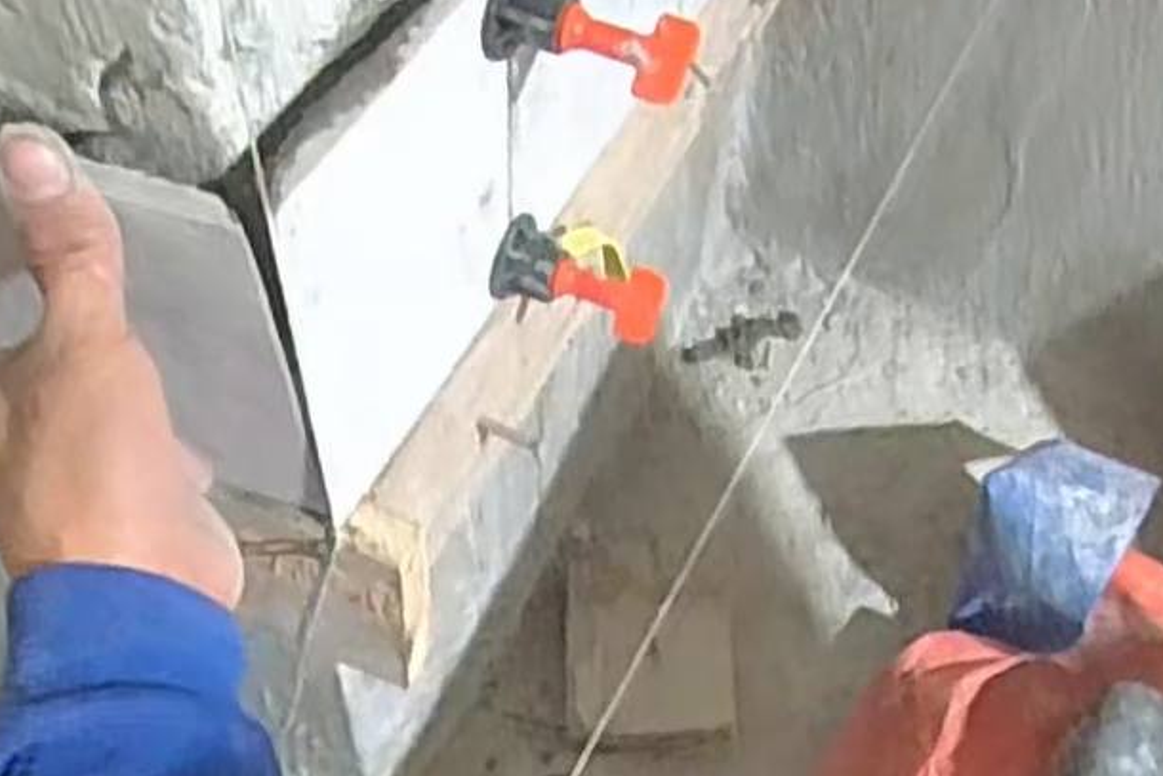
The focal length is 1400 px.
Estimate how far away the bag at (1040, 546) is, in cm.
82.8
